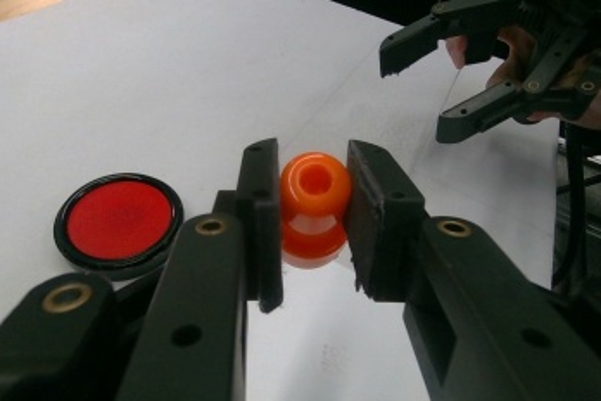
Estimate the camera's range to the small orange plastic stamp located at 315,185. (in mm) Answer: The range from the camera to the small orange plastic stamp located at 315,185 is 105 mm.
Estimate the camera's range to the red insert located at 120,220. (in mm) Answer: The range from the camera to the red insert located at 120,220 is 210 mm.
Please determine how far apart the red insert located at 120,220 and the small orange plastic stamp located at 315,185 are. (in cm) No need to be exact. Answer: The distance of the red insert located at 120,220 from the small orange plastic stamp located at 315,185 is about 15 cm.
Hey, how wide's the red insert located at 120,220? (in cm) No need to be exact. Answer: The real width of the red insert located at 120,220 is roughly 6 cm.
